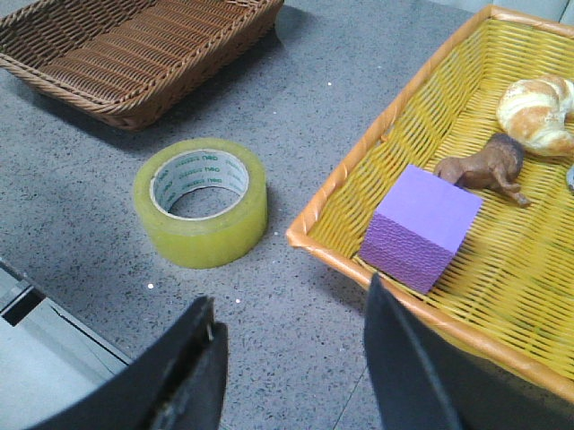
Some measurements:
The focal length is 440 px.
What translation, in centimeters, carries the fingertip point onto the bread roll? Express it along the camera axes: x forward, y left, z up.
29.8, -23.0, 12.3
